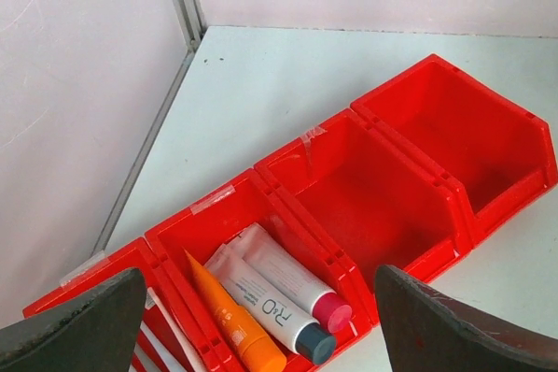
### Hey, how wide's the white toothpaste tube located at (x=290, y=324)? No need to be exact.
3 cm

### Let me know the depth of the orange tube located at (x=258, y=350). No need to be exact.
31 cm

